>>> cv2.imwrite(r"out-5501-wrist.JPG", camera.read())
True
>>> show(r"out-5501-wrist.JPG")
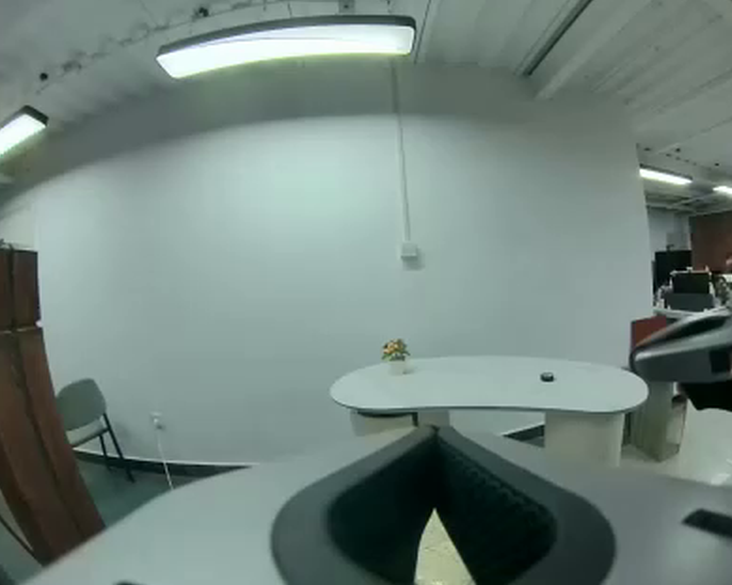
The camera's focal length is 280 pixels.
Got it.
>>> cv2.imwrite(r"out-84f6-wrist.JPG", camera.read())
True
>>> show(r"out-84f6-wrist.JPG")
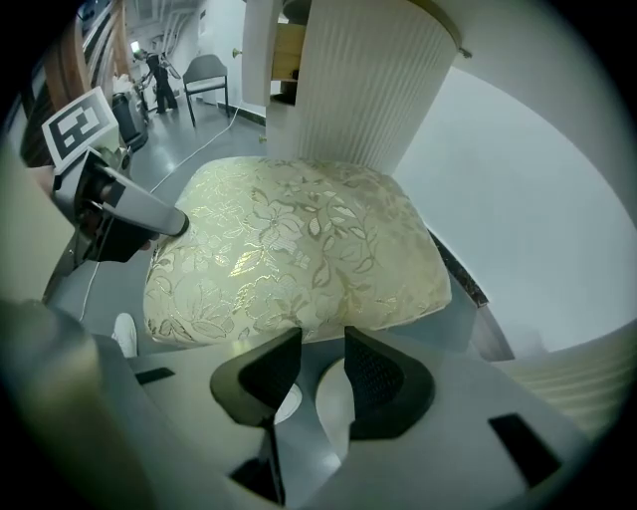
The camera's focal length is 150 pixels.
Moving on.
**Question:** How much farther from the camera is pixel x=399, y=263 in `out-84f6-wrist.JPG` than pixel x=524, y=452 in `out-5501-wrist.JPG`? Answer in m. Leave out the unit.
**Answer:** 0.06

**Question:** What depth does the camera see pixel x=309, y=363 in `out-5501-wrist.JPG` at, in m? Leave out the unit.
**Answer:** 1.44

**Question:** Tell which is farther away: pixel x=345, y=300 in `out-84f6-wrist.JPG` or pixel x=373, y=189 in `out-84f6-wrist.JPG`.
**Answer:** pixel x=373, y=189 in `out-84f6-wrist.JPG`

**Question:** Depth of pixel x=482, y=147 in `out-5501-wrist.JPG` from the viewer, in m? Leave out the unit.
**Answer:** 1.39

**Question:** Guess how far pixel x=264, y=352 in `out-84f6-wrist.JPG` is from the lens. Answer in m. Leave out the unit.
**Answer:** 0.06

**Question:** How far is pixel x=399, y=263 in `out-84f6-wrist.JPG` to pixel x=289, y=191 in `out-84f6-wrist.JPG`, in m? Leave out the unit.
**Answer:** 0.13

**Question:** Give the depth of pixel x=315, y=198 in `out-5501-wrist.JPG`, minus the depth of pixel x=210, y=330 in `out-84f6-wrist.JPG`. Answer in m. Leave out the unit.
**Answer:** 1.33

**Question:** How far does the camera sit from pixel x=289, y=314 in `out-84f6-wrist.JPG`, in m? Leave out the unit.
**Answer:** 0.11

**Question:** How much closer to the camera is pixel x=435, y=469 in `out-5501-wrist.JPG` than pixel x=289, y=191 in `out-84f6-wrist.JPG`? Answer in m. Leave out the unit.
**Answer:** 0.06

